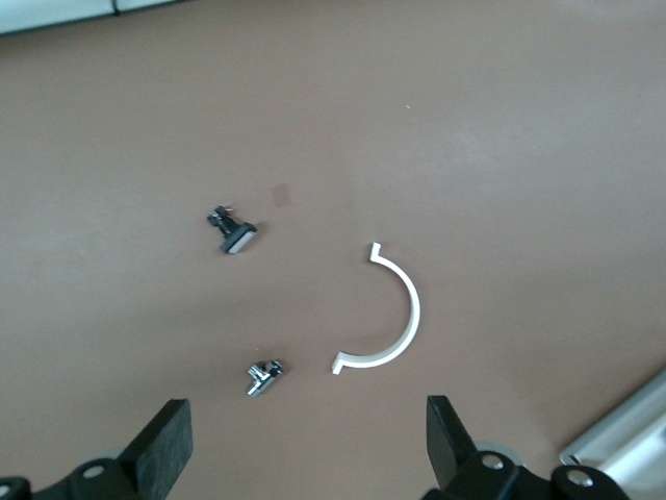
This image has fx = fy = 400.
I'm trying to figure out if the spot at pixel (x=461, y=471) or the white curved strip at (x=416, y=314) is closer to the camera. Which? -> spot at pixel (x=461, y=471)
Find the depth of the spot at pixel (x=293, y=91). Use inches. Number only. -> 22
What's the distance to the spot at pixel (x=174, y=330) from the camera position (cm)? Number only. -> 58
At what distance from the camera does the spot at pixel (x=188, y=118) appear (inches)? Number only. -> 22
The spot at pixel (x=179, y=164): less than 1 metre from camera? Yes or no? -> yes
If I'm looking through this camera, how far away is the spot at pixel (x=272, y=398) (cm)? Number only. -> 59
